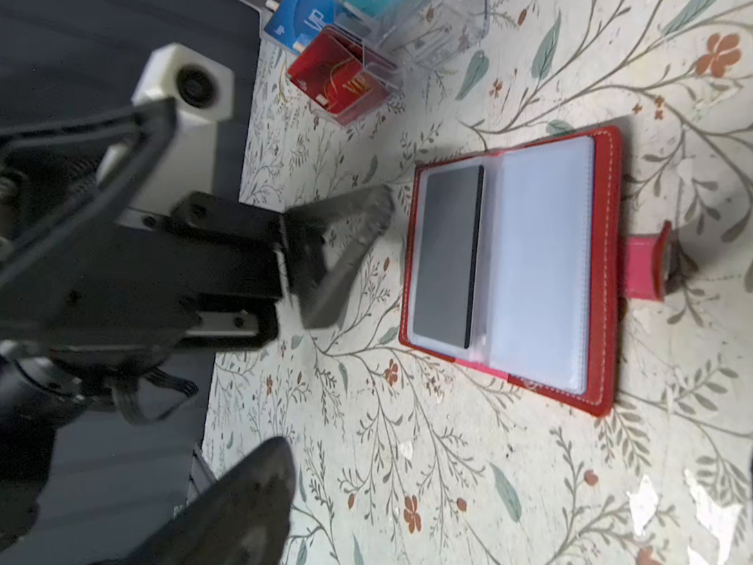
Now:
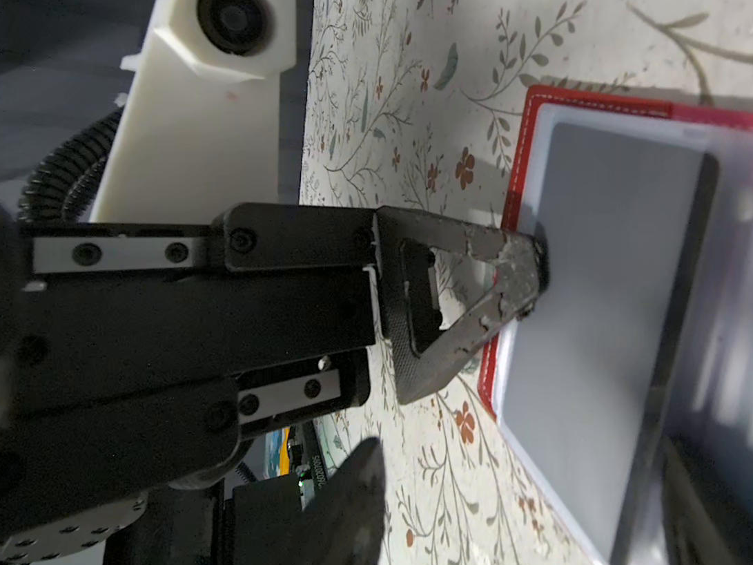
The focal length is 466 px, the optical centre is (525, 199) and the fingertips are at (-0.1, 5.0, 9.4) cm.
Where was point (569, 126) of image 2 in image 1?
[433, 175]
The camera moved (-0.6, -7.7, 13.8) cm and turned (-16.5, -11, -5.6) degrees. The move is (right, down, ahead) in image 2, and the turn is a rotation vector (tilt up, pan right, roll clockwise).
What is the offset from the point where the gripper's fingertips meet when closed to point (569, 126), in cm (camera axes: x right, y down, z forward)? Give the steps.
Match in image 1: (433, 175)
Lens distortion: small
Without the rotation = (433, 175) rotated by (16.5, 11, 5.6) degrees = (531, 31)
Shift in y = 31 − 126 = -95 px
Pixels from centre = 31 − 199 = -168 px
Depth = (focal length × move down − pixels from centre × move ahead) ÷ shift = (466 × (-7.7) − (-168) × 13.8) ÷ (-95) = (-3588.2 − (-2318.4)) ÷ (-95) = -1269.8 ÷ (-95) = 13.4 cm
Right of the camera = (x − centre x) × depth ÷ focal length = (569 − 525) × 13.4 ÷ 466 = 1.3 cm
Down from the camera = (y − centre y) × depth ÷ focal length = (126 − 199) × 13.4 ÷ 466 = -2.1 cm
From the fingertips = (right, down, depth) − fingertips = (1.3, -2.1, 13.4) − (-0.1, 5.0, 9.4) = (1.4, -7.1, 4.0) cm
Between the fingers? no
